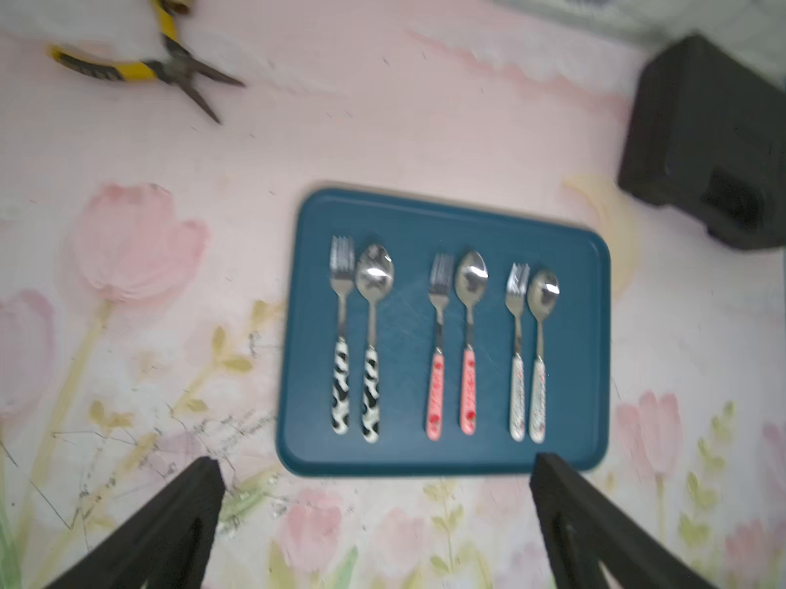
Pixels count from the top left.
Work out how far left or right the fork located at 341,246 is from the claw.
1.5 inches to the left

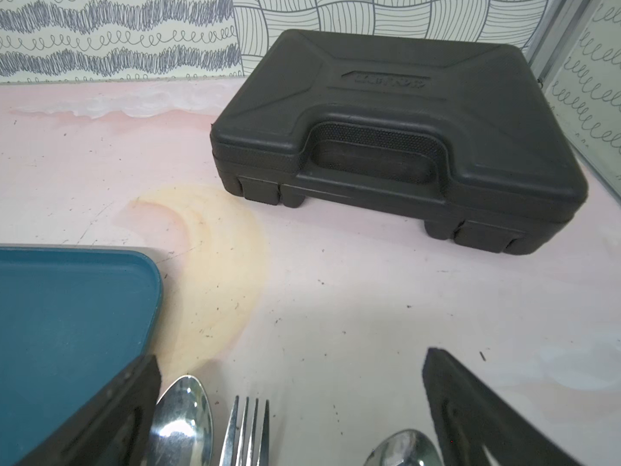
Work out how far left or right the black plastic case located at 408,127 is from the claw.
3.2 inches to the right

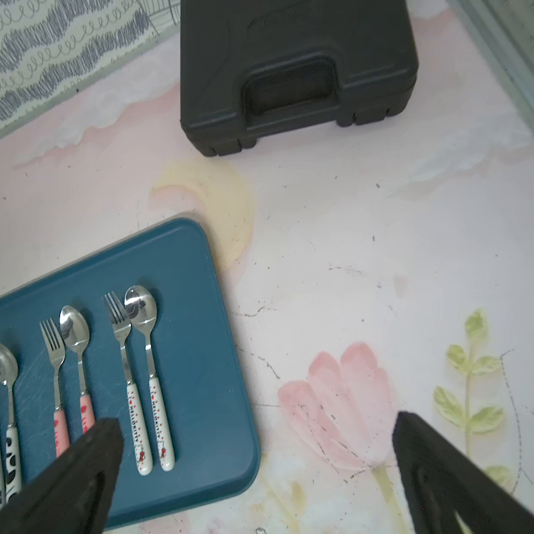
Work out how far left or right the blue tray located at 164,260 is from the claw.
4.2 inches to the left

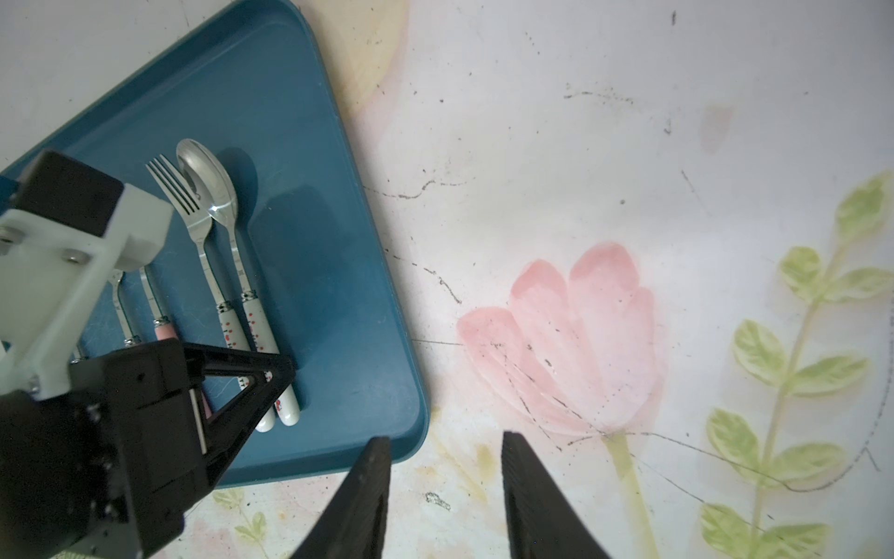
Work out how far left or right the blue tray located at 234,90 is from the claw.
5.2 inches to the left

